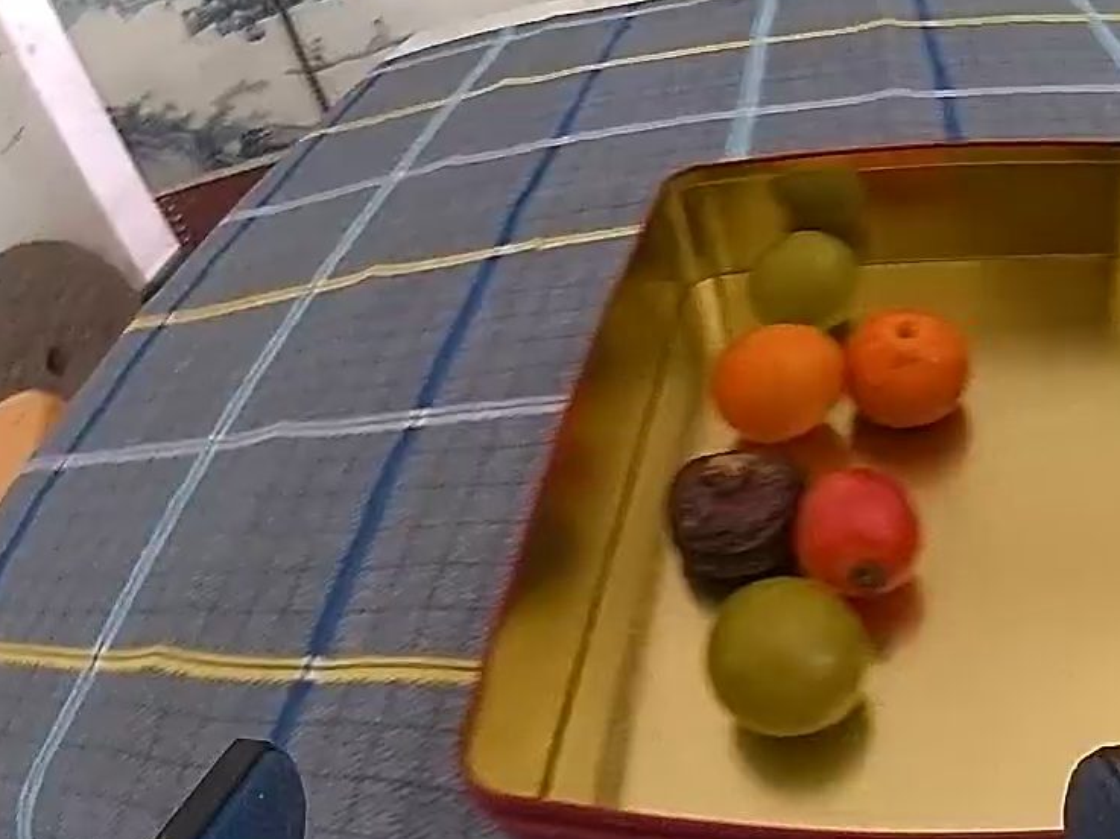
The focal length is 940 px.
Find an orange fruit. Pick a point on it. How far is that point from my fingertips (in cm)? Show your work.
Where the fingertips would meet: pixel (677, 721), depth ≈ 13.1 cm
Orange fruit: pixel (772, 386), depth ≈ 26.6 cm
Forward = object depth − fingertip depth = 26.6 − 13.1 = 13.5 cm
Right of the fingertips ≈ 2.7 cm
Down from the fingertips ≈ -6.1 cm
Straight-line distance = √(forward² + right² + down²) = √(13.5² + 2.7² + (-6.1)²) = 15.1 cm
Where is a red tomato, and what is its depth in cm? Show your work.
Position in the image: (857, 529)
Edge pixels: (857, 467), (857, 595)
Span in the image = 595 − 467 = 128 px
Physical span ≈ 3.2 cm
Depth = focal length × physical span ÷ span in the image = 940 × 3.2 ÷ 128 = 23.5 cm
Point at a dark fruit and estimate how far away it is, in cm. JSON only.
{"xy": [731, 502], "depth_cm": 24.2}
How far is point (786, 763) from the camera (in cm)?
21.4
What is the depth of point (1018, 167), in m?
0.294
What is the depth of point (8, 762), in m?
0.263
